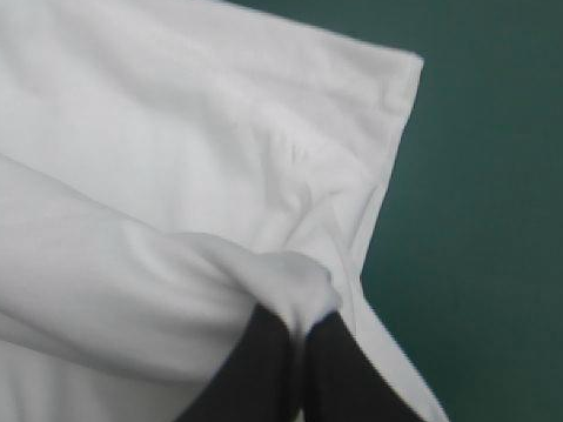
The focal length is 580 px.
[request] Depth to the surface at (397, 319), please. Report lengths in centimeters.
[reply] 21 centimeters
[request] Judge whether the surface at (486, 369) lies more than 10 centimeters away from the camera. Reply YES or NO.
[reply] YES
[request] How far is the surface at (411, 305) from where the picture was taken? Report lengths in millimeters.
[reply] 210 millimeters
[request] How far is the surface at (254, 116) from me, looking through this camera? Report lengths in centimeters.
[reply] 20 centimeters
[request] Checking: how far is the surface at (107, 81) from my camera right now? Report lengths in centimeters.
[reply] 20 centimeters
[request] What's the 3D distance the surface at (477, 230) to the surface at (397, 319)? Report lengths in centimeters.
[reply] 4 centimeters
